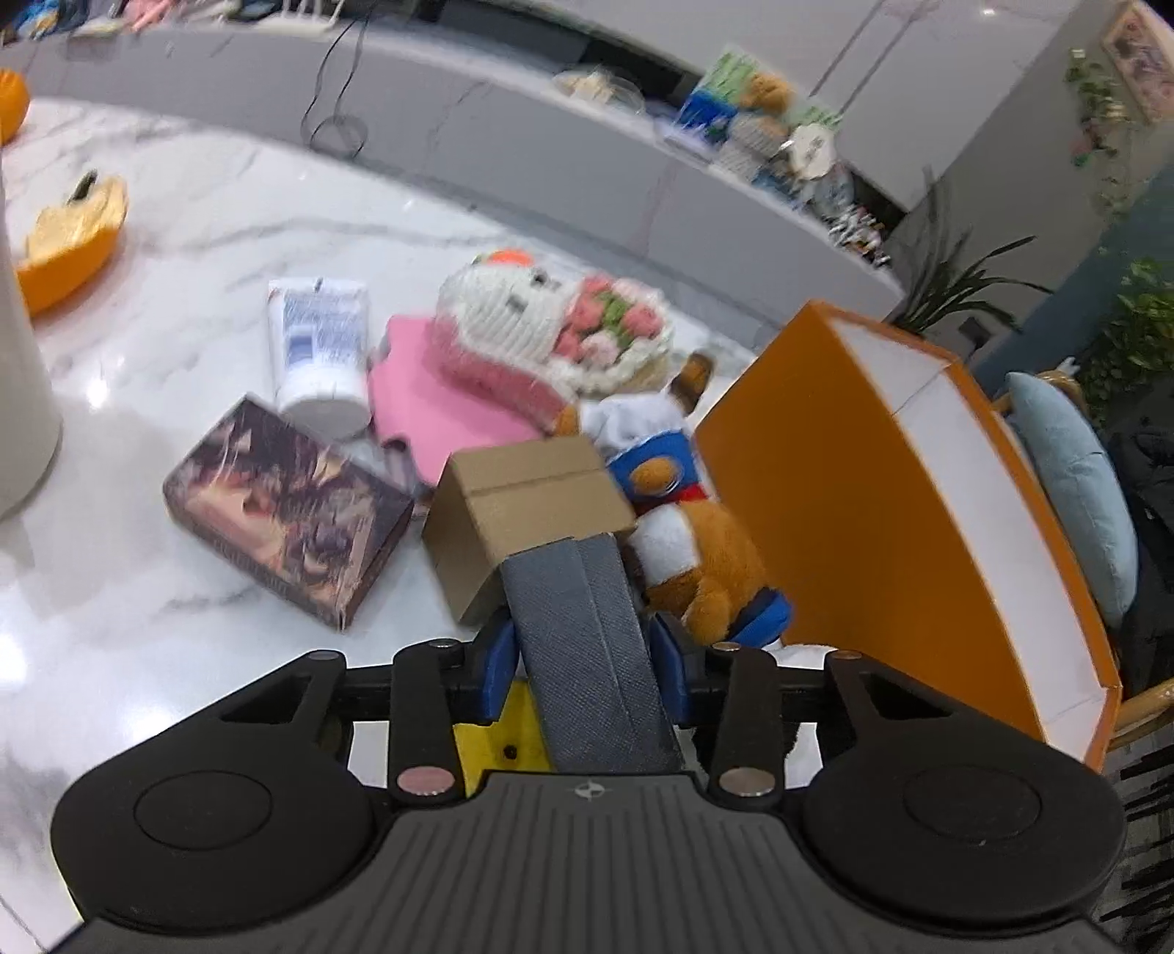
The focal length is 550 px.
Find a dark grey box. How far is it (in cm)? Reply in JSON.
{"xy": [591, 646], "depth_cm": 11.2}
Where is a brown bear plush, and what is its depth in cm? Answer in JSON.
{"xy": [698, 558], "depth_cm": 17.1}
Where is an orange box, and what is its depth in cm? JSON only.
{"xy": [881, 514], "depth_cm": 21.4}
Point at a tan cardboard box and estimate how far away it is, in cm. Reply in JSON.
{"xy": [522, 514], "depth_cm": 16.6}
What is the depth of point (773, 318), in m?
1.404
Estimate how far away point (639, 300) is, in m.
0.237
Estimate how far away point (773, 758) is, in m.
0.064
